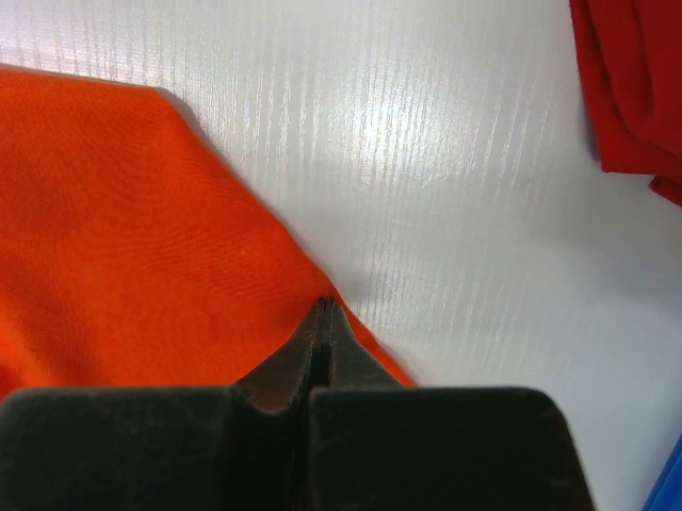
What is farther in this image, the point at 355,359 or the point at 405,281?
the point at 405,281

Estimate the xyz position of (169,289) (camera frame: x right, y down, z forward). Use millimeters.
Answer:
(-58, 10, 140)

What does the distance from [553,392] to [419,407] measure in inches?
7.04

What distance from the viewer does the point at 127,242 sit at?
0.434 feet

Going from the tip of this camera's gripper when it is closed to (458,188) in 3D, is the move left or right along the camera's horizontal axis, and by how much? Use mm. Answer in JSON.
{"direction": "right", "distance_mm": 45}

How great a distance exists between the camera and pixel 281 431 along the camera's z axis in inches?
1.82

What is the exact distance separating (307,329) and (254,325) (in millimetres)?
37

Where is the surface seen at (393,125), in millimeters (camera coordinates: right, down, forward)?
(16, -42, 133)

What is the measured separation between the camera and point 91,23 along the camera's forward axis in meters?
0.113

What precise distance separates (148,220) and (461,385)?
136 millimetres

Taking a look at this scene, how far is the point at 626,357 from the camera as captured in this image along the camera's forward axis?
0.180 metres

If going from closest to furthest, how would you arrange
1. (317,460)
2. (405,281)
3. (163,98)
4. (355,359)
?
1. (317,460)
2. (355,359)
3. (163,98)
4. (405,281)

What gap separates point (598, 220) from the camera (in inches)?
6.08

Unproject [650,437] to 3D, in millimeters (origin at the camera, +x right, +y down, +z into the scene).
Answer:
(149, 87, 201)

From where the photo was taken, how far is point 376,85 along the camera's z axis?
0.128 m

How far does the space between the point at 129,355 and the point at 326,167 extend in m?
0.095

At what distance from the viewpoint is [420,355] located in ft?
0.545

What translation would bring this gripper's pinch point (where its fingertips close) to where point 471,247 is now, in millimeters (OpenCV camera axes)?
(52, -23, 3)

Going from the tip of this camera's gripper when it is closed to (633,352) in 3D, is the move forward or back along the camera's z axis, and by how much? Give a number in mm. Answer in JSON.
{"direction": "forward", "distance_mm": 31}

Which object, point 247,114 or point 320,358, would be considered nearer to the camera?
point 320,358

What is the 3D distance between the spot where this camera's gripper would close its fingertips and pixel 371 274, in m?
0.021

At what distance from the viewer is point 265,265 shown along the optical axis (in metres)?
0.139

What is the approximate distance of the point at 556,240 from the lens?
0.509ft

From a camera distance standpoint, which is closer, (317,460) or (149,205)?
(317,460)

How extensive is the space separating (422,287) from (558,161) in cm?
6.5

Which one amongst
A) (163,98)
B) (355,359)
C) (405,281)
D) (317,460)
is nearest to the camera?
(317,460)

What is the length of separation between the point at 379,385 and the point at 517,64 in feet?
0.364
